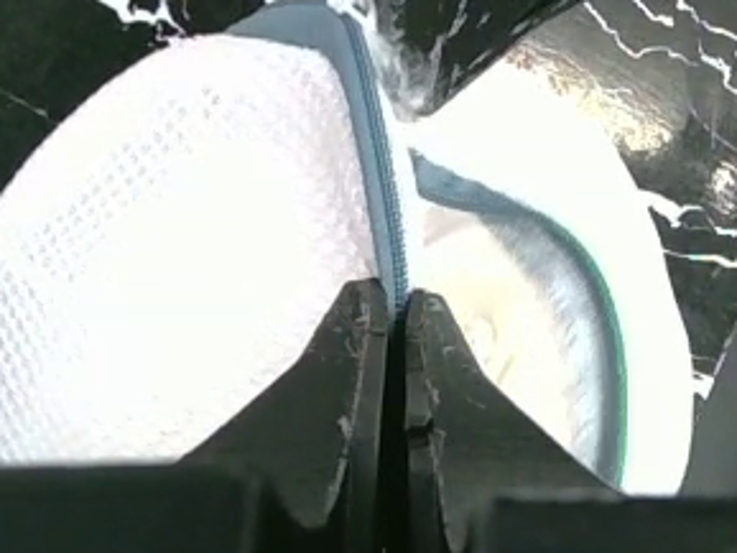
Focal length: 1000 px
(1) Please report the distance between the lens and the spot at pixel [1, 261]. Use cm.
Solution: 18.9 cm
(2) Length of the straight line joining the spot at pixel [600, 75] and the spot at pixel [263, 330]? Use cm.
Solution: 19.4 cm
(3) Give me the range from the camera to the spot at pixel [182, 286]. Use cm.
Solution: 17.9 cm
